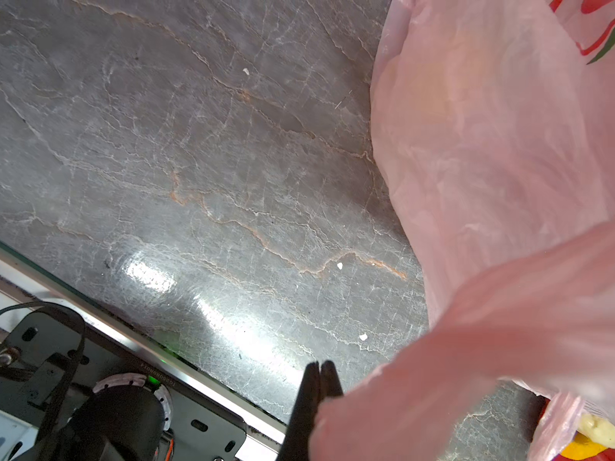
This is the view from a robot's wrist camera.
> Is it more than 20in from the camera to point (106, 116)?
no
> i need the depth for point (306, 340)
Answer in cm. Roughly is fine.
26cm
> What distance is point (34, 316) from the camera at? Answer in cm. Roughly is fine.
20cm
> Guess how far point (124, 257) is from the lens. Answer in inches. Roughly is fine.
9in
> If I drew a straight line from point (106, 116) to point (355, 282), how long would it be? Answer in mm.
256mm
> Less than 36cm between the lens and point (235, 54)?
yes
